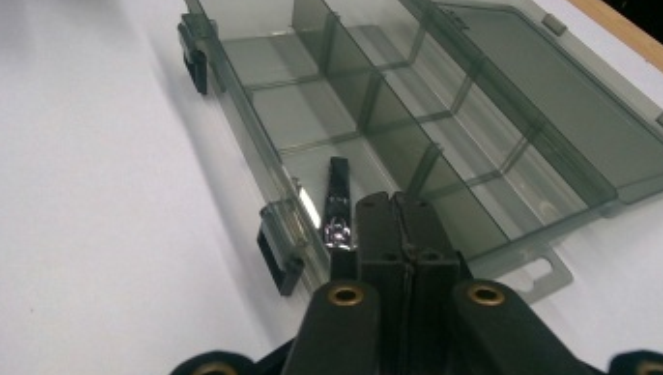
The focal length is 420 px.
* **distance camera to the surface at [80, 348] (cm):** 14
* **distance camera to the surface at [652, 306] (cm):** 19
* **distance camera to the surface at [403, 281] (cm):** 8
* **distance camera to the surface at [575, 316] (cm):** 18
